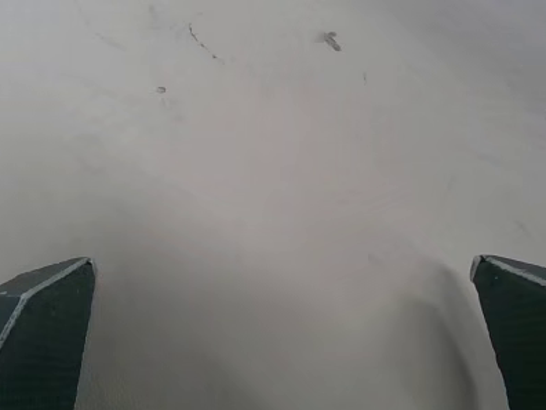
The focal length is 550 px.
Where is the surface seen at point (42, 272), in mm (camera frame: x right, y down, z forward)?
(-37, 11, 85)

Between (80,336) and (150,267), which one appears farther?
(150,267)

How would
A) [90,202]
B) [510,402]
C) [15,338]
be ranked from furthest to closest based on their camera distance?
[90,202], [510,402], [15,338]

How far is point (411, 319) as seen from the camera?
0.110m

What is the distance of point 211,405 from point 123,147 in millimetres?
67

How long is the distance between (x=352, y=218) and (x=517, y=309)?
4.4 cm

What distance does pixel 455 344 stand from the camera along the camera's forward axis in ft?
0.355

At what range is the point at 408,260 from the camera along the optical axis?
120mm

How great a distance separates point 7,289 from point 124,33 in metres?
0.107

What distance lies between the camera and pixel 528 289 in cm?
8.6

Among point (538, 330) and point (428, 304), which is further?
point (428, 304)

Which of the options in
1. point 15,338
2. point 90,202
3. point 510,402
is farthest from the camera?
point 90,202

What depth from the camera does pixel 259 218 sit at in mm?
122

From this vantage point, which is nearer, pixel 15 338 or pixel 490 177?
pixel 15 338

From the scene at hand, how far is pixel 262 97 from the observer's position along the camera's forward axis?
0.494 feet

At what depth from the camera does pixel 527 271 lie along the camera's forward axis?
88 mm

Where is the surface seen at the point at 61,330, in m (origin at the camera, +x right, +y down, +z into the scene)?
(-0.032, 0.019, 0.079)

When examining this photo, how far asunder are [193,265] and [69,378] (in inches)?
1.53

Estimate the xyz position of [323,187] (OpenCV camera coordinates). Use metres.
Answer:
(0.012, -0.004, 0.131)

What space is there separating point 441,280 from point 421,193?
0.025m

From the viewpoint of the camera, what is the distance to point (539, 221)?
13.3 centimetres

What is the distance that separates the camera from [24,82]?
142 millimetres

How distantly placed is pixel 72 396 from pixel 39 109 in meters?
0.084
